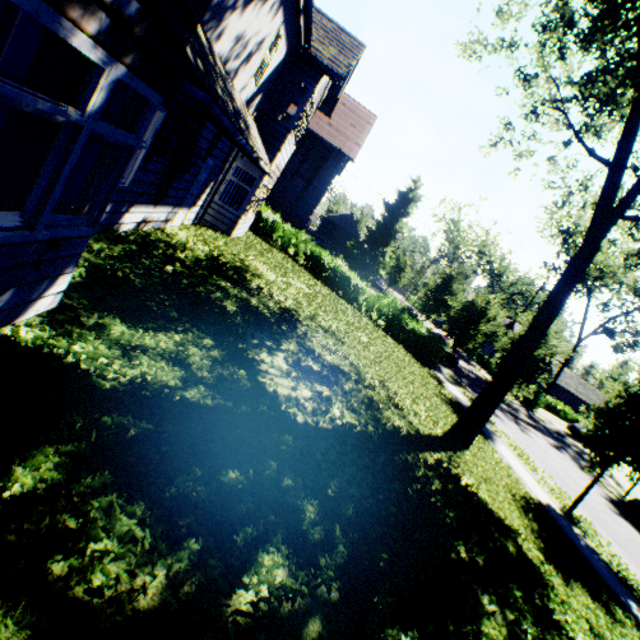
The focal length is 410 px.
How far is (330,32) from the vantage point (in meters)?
14.8

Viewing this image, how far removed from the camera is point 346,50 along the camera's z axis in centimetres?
1464

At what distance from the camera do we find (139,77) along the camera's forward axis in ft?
12.0

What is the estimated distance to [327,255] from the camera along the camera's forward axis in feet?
80.8

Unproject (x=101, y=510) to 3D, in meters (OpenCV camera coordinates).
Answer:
(-1.57, 1.38, 3.03)

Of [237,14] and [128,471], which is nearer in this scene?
[128,471]

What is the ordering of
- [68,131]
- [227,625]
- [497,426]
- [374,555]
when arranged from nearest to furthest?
[227,625], [68,131], [374,555], [497,426]

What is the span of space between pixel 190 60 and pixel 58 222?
212 centimetres

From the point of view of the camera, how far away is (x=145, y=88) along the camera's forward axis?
384 cm

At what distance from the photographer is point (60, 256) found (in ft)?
13.7

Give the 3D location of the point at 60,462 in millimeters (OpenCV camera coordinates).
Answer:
(-1876, 1034, 3058)

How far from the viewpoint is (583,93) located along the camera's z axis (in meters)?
15.4

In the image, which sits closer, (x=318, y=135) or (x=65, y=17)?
(x=65, y=17)

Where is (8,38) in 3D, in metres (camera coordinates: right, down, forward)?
(-2.74, -2.48, 3.76)

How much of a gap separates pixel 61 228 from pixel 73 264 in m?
0.66

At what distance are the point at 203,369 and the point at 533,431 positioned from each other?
2814 cm

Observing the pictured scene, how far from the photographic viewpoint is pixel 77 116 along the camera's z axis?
3176 mm

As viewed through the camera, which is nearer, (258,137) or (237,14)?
(237,14)

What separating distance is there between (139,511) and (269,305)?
802 cm

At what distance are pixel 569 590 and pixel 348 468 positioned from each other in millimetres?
6217

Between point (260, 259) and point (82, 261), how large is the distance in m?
9.94

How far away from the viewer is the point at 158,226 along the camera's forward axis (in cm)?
1071

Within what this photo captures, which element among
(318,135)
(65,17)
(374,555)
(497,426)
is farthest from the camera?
(318,135)
